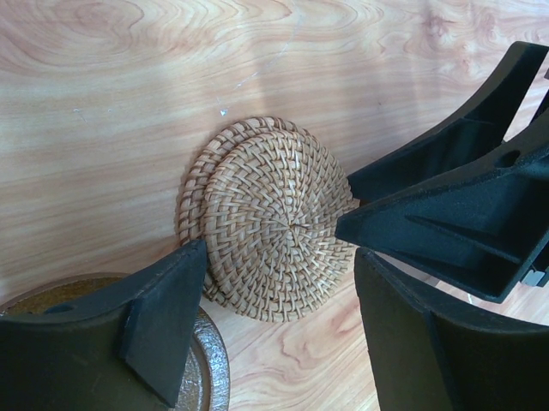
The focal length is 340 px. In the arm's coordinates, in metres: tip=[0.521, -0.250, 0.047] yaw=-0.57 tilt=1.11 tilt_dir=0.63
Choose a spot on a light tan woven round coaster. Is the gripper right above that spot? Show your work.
Light tan woven round coaster: at (279, 192)
Spot straight below the gripper: (257, 249)
Error right in the image ≈ 0.011 m
Error up in the image ≈ 0.029 m
Image right, in the arm's axes = (cos(yaw), sin(yaw)) = (cos(-0.57), sin(-0.57)) = (0.842, -0.540)
Image up, in the arm's axes = (-sin(yaw), cos(yaw)) = (0.540, 0.842)
Move = error right · image right + error up · image up = 0.011 · (0.842, -0.540) + 0.029 · (0.540, 0.842) = (0.025, 0.018) m
New position = tip + move = (0.521, -0.250) + (0.025, 0.018) = (0.546, -0.232) m
Length of the move = √(0.025² + 0.018²) = 0.031 m
Lined up (within 0.02 m)? 0.031 ≥ 0.02, so no
